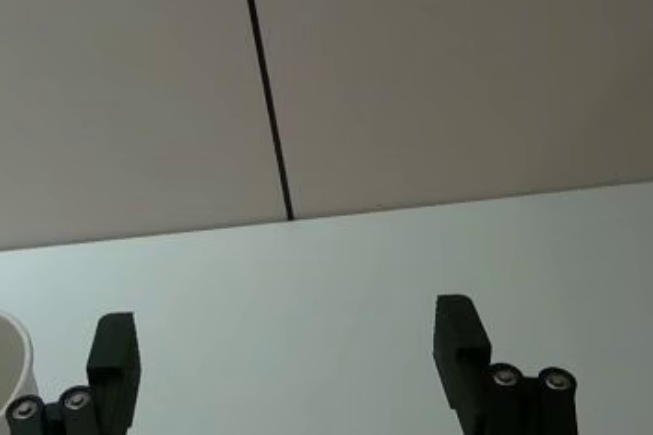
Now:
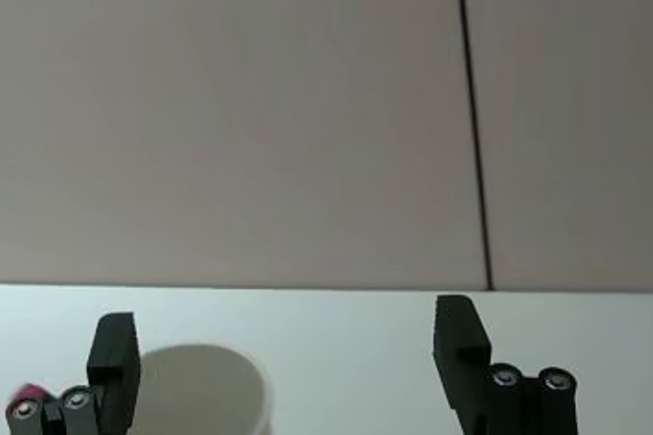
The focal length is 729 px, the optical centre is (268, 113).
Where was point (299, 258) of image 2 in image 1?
[100, 209]
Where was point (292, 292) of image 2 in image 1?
[96, 245]
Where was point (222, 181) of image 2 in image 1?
[5, 132]
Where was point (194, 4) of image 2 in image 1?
out of view
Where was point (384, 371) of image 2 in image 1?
[193, 315]
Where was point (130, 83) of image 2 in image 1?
out of view
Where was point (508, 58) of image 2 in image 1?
out of view
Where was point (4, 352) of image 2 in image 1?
out of view
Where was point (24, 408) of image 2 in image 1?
on the gripper
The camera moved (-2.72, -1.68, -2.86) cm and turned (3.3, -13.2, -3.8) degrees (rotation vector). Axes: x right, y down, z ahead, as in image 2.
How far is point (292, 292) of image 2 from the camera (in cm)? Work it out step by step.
Match in image 1: (96, 245)
Lens distortion: small
Corrected for the turn = (96, 245) rotated by (-3.3, 13.2, 3.8) degrees = (256, 279)
Shift in x = 256 - 292 = -36 px
Pixels from centre = 256 - 268 = -12 px
Depth = (focal length * move right - pixels from centre * move ahead) / shift = (729 * (-2.72) - (-12) * (-2.86)) / (-36) = (-1982.88 - 34.32) / (-36) = -2017.2 / (-36) = 56.0 cm
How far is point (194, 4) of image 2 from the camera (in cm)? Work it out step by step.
Match in image 1: out of view, so can't triangulate
Depth by eye ≈ 48.0 cm
